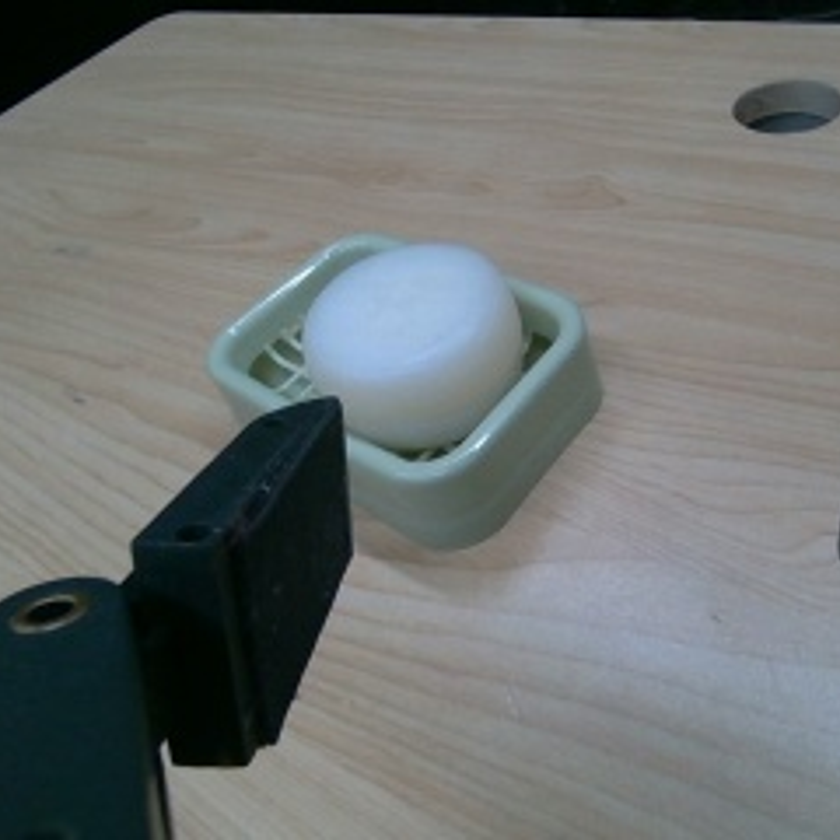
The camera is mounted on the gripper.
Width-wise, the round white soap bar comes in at 63 mm.
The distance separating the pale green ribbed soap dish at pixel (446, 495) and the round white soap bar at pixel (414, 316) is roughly 52 mm.
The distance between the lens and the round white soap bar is 220 mm.
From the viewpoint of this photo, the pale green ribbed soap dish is 213 mm away.
